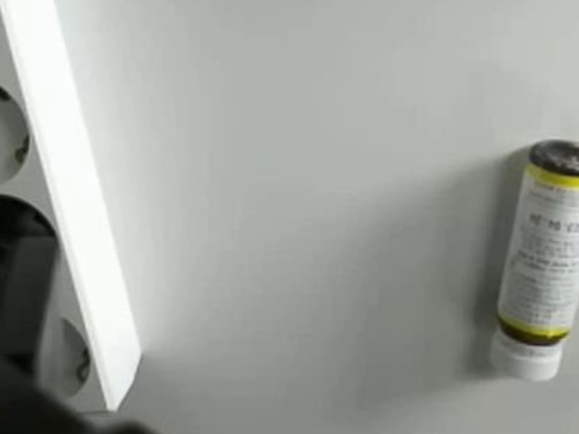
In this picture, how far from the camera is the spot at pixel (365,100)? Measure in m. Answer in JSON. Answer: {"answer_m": 0.346}
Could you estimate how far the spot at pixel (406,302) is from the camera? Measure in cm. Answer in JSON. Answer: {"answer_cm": 37.5}
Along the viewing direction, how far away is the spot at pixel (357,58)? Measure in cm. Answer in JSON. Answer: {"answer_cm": 34.1}
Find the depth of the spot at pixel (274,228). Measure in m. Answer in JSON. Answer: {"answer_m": 0.369}
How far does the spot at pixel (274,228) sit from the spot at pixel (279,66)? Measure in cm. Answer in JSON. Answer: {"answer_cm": 5.9}
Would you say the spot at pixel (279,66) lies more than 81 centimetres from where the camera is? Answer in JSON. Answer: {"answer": false}
